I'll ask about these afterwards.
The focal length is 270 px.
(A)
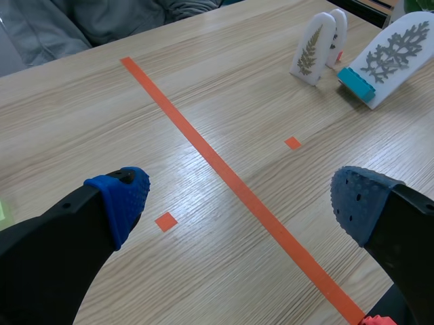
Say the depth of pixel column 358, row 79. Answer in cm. Roughly 43.6 cm
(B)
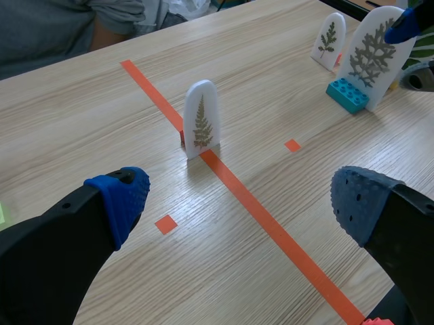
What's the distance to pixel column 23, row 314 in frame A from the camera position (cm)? Roughly 6.1 cm
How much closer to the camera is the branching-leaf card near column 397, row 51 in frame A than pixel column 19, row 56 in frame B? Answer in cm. 23.1 cm
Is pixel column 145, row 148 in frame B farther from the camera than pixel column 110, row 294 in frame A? Yes
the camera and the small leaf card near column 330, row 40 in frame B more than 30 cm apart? Yes
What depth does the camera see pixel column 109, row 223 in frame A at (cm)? Roughly 9.3 cm
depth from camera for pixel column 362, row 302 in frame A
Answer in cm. Roughly 28.0 cm
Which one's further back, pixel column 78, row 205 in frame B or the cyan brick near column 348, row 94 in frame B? The cyan brick near column 348, row 94 in frame B
